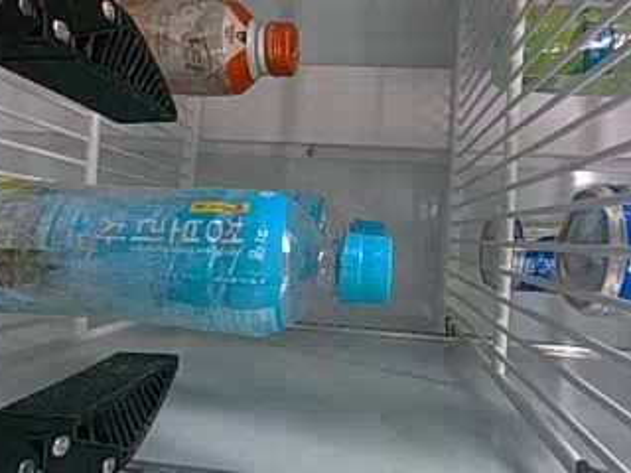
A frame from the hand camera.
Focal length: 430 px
Tell me if the bottle seen at [204, 259] is beyond 9 cm from the camera. (Use "N/A" if it's out of view.) yes
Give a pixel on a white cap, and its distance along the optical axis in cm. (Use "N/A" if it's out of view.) N/A
